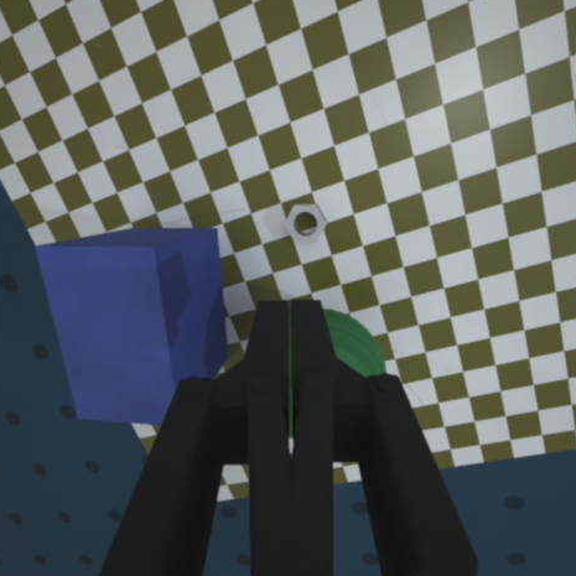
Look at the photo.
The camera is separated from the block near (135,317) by 13.9 cm.
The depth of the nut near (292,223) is 17.2 cm.
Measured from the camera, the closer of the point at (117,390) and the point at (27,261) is the point at (117,390).
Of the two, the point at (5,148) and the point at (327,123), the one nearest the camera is the point at (327,123).
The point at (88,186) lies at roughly 19.6 cm from the camera.
